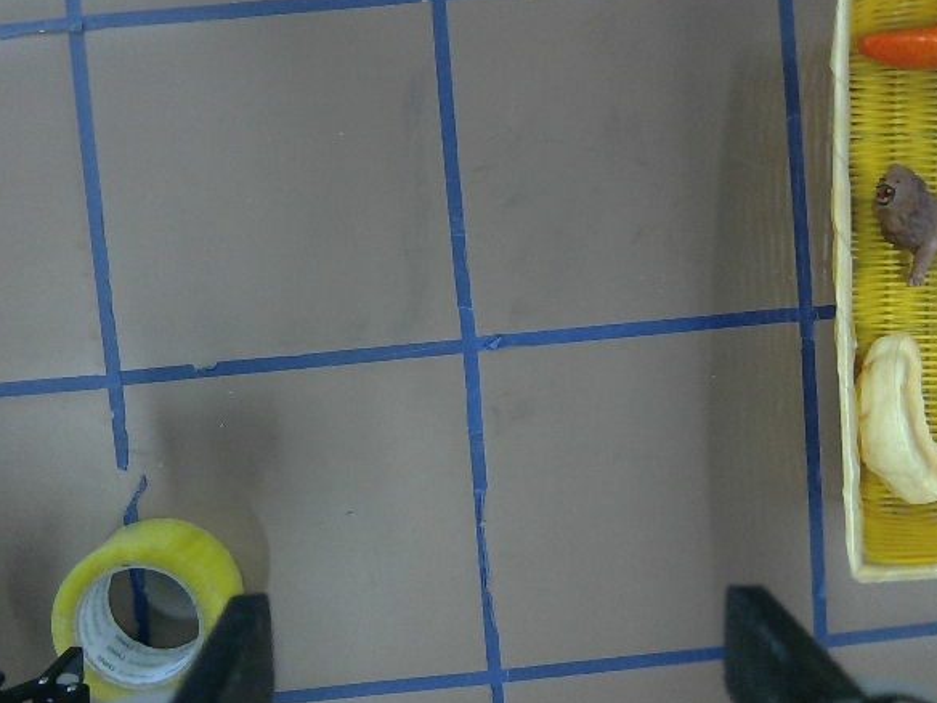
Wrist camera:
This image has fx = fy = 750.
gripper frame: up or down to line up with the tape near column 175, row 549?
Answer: Shift down.
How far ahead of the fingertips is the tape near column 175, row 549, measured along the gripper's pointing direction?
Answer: 305 millimeters ahead.
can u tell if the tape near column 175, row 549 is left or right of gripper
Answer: Pretty sure it's left.
